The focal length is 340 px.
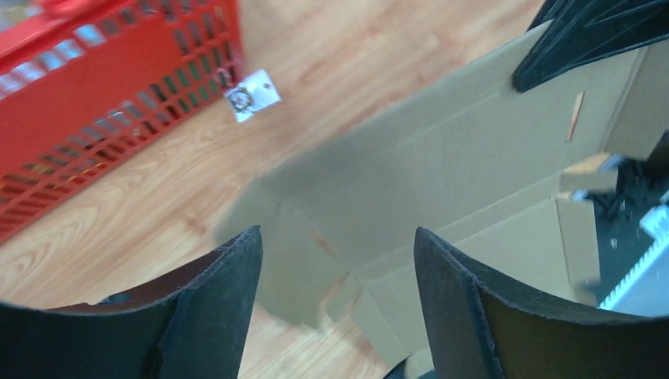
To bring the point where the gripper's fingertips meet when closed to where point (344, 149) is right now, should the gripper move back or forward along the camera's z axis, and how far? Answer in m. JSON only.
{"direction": "forward", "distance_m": 0.026}

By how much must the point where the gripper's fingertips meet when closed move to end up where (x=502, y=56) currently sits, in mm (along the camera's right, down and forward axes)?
(81, -84, 17)

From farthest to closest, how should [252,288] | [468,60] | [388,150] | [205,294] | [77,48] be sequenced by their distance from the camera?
[468,60] > [77,48] > [388,150] > [252,288] > [205,294]

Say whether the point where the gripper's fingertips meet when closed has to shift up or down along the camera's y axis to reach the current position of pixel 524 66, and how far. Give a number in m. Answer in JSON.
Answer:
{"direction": "up", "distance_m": 0.081}

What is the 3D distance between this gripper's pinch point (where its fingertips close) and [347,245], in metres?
0.107

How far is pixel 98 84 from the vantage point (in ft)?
0.966

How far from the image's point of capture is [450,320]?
0.324ft

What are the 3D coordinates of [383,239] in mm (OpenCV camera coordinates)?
(33, 36, 262)

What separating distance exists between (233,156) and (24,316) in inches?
16.66

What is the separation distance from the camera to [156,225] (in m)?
0.418

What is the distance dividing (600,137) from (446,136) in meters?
0.152

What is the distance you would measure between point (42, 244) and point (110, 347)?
1.561 ft

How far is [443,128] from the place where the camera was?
7.47 inches

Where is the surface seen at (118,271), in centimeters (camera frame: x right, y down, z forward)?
(-26.4, 9.3, 40.2)

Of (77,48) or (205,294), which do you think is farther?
(77,48)

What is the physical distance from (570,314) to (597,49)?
16.7 cm

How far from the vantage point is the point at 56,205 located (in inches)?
16.09

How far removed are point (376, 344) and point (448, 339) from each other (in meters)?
0.286

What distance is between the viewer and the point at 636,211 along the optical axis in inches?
18.09

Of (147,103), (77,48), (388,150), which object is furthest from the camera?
(147,103)

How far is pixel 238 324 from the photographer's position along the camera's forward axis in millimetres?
113

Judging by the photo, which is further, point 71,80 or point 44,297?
point 44,297

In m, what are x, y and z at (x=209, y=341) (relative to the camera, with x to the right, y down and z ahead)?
(-0.034, 0.039, 0.088)

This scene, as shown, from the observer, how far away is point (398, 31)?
510 millimetres

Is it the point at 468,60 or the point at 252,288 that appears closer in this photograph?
the point at 252,288

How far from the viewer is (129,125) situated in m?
0.373

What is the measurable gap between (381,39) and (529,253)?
357mm
